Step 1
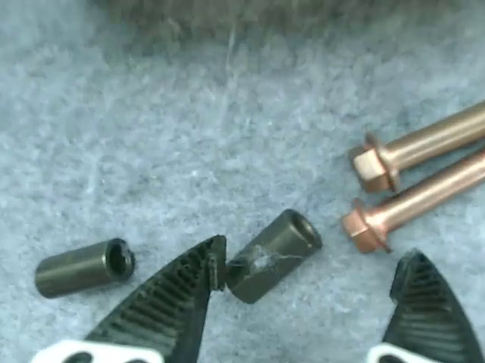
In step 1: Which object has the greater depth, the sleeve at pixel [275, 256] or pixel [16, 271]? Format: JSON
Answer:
{"value": "pixel [16, 271]"}
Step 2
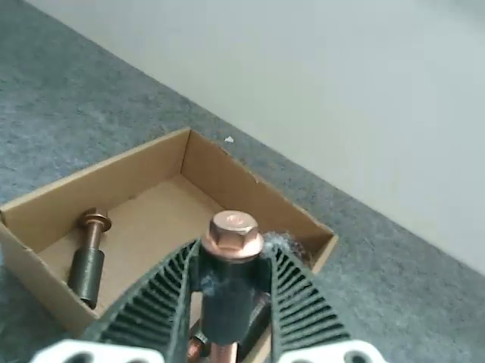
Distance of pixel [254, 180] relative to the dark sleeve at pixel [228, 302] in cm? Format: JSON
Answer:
{"value_cm": 16.3}
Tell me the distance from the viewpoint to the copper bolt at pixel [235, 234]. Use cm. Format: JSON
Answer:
{"value_cm": 10.5}
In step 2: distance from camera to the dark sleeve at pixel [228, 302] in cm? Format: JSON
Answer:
{"value_cm": 11.2}
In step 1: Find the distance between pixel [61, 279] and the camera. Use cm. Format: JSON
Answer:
{"value_cm": 13.2}
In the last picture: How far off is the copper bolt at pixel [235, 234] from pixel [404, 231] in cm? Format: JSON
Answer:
{"value_cm": 32.6}
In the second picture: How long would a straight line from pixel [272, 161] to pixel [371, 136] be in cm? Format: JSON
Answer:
{"value_cm": 10.7}
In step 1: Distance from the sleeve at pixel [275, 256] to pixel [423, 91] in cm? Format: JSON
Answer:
{"value_cm": 7.1}
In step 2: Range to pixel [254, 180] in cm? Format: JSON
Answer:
{"value_cm": 27.0}
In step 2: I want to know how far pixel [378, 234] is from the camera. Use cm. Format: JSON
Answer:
{"value_cm": 35.8}
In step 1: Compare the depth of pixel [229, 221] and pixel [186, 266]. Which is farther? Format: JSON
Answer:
{"value": "pixel [229, 221]"}
